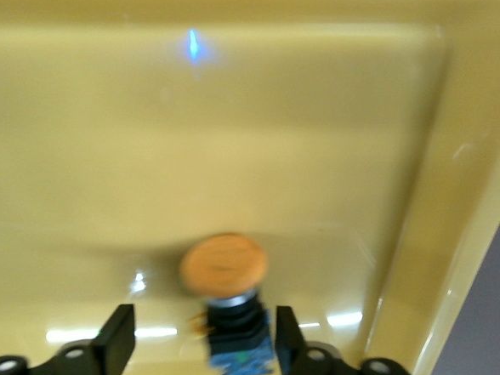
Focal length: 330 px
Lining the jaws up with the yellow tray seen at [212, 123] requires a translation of 0.3 cm to the right and 9.5 cm up.
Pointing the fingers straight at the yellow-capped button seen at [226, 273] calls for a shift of 0.9 cm to the right and 2.7 cm up.
